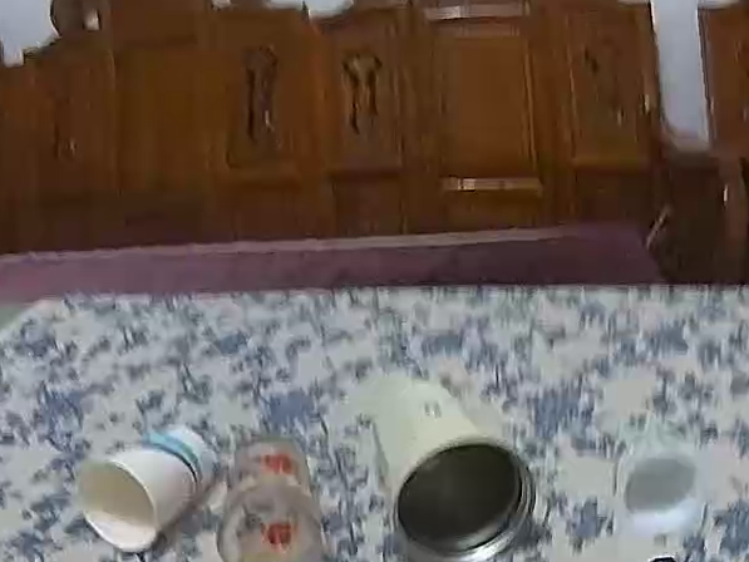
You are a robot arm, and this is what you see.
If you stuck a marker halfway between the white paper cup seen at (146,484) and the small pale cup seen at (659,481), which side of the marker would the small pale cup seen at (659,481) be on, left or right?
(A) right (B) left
A
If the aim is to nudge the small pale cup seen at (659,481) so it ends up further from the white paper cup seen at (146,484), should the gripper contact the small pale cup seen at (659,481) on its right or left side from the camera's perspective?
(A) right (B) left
B
